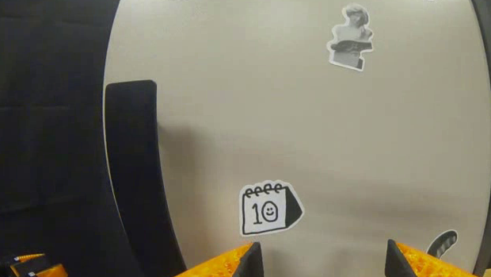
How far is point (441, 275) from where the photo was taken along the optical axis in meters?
0.073

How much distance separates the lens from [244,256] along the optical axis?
120 millimetres

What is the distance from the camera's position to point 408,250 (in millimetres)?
105

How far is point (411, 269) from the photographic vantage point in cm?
8.4

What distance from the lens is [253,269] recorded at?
123 millimetres
